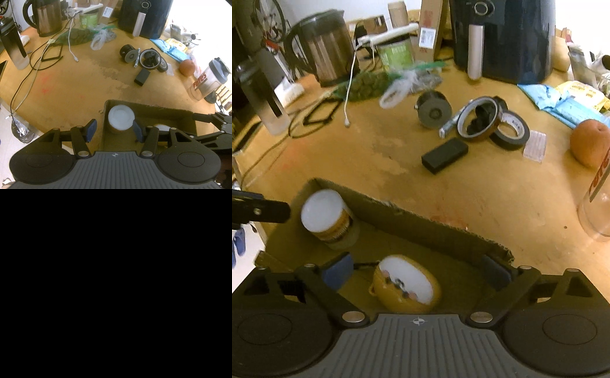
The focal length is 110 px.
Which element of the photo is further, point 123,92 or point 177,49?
point 177,49

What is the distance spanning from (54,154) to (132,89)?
298mm

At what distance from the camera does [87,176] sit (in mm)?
41

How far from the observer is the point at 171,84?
0.368m

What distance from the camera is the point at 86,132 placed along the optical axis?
0.325 ft

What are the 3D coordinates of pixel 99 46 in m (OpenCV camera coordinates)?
(-0.065, -0.208, 0.403)

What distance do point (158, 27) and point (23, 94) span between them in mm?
661

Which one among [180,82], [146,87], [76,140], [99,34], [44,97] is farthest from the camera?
[99,34]

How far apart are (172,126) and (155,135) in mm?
243

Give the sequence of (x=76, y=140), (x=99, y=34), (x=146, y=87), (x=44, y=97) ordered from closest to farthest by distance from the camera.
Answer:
1. (x=76, y=140)
2. (x=44, y=97)
3. (x=146, y=87)
4. (x=99, y=34)

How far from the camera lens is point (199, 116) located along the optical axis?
189mm

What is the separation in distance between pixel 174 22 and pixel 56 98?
0.730 metres

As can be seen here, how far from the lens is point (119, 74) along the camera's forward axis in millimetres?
352

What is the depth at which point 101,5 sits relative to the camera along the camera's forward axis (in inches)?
15.75

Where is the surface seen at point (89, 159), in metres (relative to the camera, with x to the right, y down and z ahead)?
(-0.015, 0.036, 0.055)

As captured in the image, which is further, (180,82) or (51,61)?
(180,82)

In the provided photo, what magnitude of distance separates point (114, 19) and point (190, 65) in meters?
0.544

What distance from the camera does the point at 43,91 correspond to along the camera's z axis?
0.281 metres

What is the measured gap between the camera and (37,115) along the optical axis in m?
0.244

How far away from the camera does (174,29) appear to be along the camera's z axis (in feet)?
1.495

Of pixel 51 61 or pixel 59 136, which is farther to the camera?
pixel 51 61

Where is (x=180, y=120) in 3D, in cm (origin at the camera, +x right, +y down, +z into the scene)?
(19.4, 6.8, 27.0)

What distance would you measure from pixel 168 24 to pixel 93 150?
830 mm
